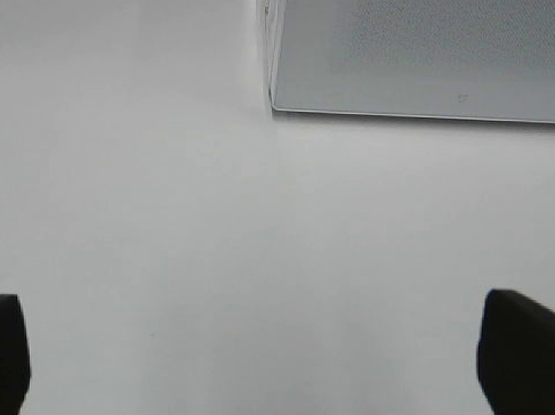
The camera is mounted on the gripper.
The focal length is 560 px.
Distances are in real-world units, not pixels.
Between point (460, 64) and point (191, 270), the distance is 274 mm.
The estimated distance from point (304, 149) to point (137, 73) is 190 mm.
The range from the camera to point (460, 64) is 466 mm.
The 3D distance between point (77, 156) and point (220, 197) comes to 131 mm.
